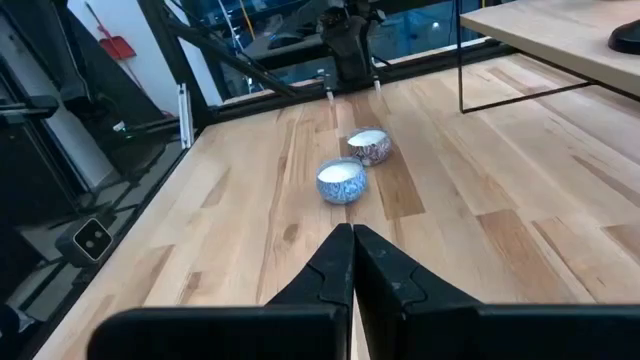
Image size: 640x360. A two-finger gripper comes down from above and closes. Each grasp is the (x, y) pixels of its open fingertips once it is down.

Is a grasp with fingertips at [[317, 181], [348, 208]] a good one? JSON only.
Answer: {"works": true}

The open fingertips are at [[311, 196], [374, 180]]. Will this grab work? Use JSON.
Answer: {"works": true}

